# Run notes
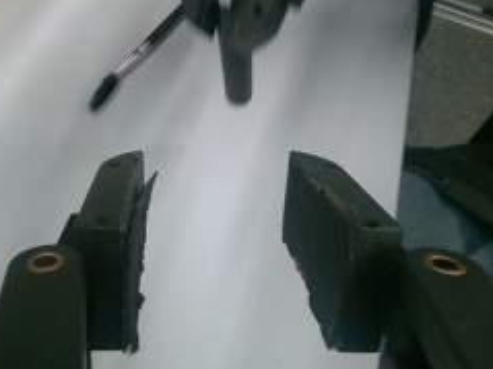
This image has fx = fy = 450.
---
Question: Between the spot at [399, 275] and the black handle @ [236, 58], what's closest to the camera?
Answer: the spot at [399, 275]

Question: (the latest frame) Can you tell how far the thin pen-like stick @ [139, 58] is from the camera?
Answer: approximately 25.8cm

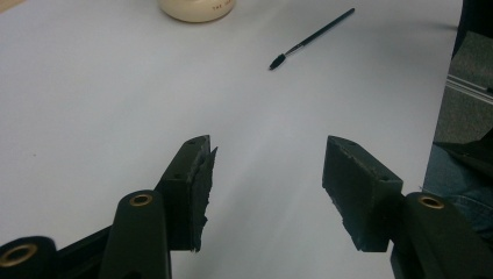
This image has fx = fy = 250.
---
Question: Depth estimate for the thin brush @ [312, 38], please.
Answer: approximately 30.4cm

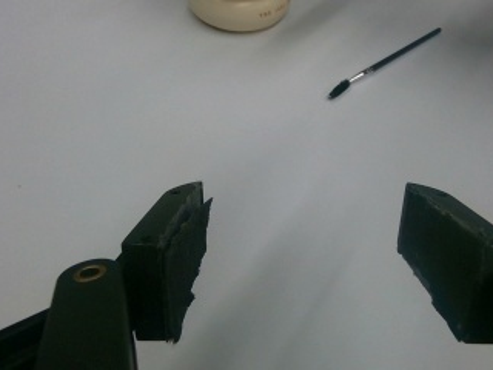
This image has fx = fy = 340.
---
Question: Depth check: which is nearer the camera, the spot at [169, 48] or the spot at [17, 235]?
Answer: the spot at [17, 235]

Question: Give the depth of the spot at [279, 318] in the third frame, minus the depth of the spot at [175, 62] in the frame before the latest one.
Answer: -9.2cm

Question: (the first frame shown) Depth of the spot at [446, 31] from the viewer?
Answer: approximately 122.6cm

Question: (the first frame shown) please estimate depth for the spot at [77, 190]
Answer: approximately 21.8cm

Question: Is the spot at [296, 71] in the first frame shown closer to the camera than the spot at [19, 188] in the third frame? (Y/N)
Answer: N

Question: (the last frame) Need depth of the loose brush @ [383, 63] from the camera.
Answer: approximately 29.8cm

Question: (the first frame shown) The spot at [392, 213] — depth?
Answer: approximately 25.7cm

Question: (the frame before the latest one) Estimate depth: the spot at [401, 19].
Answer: approximately 33.6cm

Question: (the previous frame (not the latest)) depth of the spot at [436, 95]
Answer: approximately 27.0cm

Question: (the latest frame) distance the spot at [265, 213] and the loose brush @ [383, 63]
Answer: approximately 18.9cm

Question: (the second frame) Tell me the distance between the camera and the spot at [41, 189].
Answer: approximately 19.9cm

